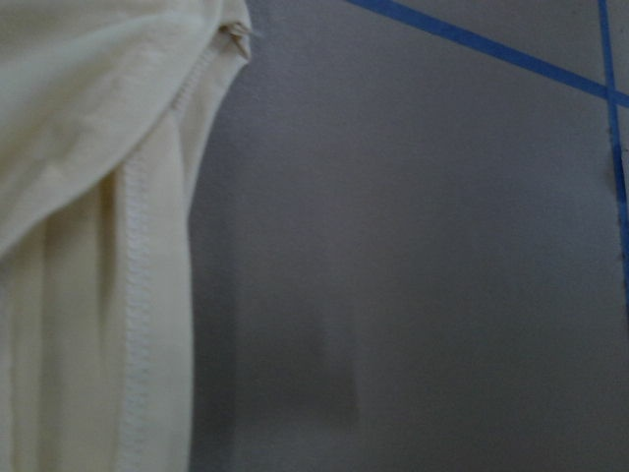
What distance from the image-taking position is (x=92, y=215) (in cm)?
14.9

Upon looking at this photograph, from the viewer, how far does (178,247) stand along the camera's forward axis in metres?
0.15

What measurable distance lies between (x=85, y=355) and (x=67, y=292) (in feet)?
0.07

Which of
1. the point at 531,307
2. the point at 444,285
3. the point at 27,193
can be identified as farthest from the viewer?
the point at 531,307

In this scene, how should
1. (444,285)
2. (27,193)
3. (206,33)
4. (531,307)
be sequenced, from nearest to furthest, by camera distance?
(27,193)
(206,33)
(444,285)
(531,307)

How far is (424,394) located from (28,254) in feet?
0.55

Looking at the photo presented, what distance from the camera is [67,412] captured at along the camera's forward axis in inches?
5.48

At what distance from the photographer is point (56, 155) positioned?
145 millimetres

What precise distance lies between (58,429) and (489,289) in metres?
0.20

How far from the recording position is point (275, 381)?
0.578 ft

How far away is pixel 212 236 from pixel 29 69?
80 mm

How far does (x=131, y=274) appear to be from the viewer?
148mm

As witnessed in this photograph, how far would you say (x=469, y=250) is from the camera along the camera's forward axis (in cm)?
23.2

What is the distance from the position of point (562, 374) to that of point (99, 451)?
0.23 metres

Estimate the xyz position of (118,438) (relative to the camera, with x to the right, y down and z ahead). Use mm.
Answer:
(-62, 64, 143)

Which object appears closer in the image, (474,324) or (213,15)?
(213,15)

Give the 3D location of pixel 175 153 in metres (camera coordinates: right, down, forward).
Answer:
(-0.049, -0.028, 0.158)

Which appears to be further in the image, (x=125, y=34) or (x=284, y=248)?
(x=284, y=248)

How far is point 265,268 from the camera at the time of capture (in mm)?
181

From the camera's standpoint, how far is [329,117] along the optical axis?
8.13 inches

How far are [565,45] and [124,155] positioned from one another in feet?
0.95

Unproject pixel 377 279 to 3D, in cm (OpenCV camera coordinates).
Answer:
(2.8, 2.0, 20.5)

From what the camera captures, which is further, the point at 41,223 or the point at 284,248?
the point at 284,248
